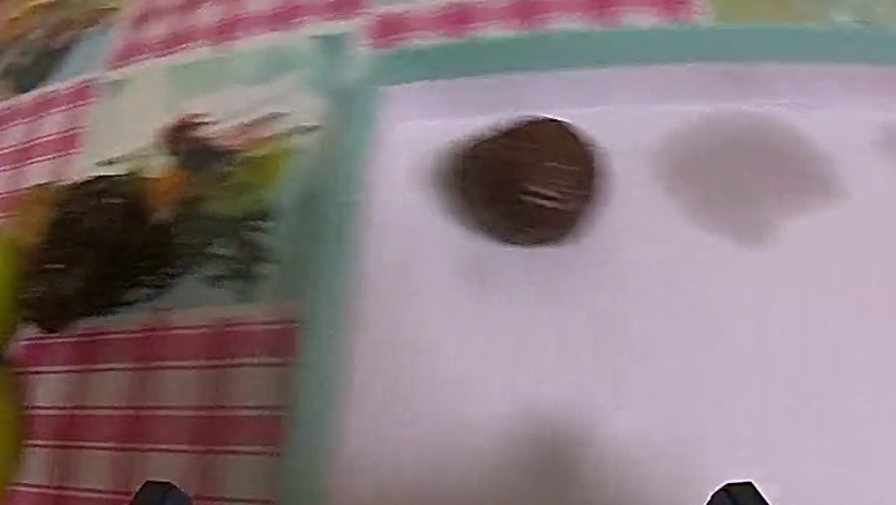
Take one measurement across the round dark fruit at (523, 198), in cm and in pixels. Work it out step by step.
Real size ≈ 3.1 cm
Edges: (513, 123), (530, 246)
Size in pixels = √((530 - 513)² + (246 - 123)²) = 124 px
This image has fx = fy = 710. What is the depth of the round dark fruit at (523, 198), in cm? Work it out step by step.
Depth = focal length · real size / size in pixels = 710 · 3.1 / 124 = 17.8 cm
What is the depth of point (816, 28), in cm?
17.5
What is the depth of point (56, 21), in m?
0.301
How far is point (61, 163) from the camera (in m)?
0.249
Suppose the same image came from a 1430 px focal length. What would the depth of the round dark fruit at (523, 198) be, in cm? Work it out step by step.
Depth = focal length · real size / size in pixels = 1430 · 3.1 / 124 = 35.8 cm
